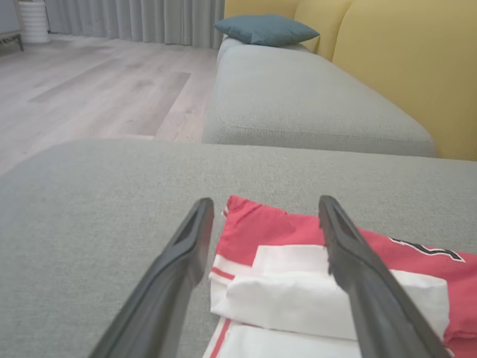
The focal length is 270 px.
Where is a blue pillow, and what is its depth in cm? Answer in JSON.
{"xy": [265, 28], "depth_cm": 151.7}
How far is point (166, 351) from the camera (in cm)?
6.2
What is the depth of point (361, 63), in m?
1.154
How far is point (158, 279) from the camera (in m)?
0.069
